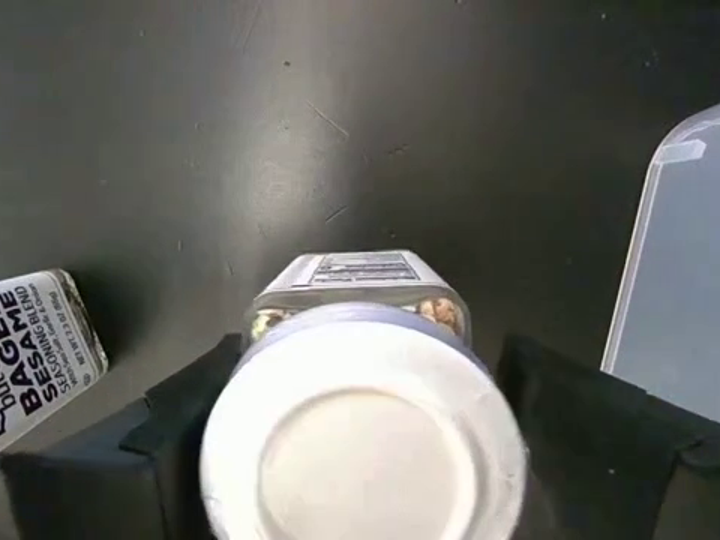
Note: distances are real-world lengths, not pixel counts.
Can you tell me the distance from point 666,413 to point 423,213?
110 mm

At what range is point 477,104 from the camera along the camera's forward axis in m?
0.17

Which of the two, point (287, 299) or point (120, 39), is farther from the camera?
point (120, 39)

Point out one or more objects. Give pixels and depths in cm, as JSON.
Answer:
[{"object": "white cap", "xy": [239, 449], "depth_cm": 6.6}]

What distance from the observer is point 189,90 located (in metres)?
0.16

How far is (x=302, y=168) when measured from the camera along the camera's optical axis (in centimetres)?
16.8

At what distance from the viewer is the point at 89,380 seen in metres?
0.15

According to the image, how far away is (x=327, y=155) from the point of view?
16.8 centimetres

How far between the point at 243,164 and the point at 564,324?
0.418 ft

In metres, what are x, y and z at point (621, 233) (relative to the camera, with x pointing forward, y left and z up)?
(0.174, -0.091, 0.013)

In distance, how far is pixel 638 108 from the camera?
0.553 ft

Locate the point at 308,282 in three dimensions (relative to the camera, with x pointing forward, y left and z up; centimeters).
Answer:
(10.3, 1.1, -0.3)

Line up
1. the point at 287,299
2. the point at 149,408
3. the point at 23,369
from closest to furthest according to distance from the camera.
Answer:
the point at 149,408 < the point at 287,299 < the point at 23,369

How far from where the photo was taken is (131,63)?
0.529 feet

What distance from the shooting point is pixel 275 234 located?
171mm

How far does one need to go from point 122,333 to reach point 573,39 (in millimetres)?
187

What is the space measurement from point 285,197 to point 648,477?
0.13 m

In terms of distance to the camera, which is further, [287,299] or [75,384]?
[75,384]
